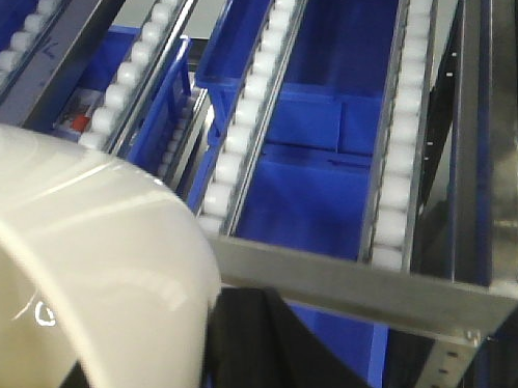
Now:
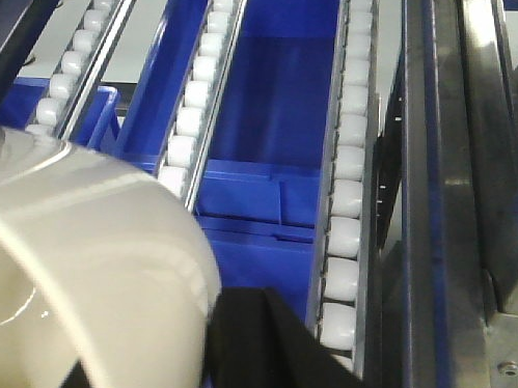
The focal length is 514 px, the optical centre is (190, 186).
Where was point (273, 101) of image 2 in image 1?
[335, 48]
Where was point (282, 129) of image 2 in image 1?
[343, 72]
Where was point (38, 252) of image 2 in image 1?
on the gripper
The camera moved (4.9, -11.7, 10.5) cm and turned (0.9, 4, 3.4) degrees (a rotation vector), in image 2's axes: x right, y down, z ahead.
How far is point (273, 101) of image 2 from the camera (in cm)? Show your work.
Same point in image 1: (335, 48)
Lens distortion: small
With the camera's turn undone = (335, 48) rotated by (-0.9, -4, -3.4) degrees = (288, 52)
Shift in y = 52 - 101 = -49 px
Pixels from centre = 52 - 186 = -134 px
Depth = (focal length * move down - pixels from centre * move ahead) / shift = (514 * (-11.7) - (-134) * 10.5) / (-49) = (-6013.8 - (-1407)) / (-49) = -4606.8 / (-49) = 94.0 cm
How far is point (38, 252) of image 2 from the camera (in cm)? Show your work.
Same point in image 1: it moves with the camera, so can't triangulate
Estimated depth ~ 6.7 cm
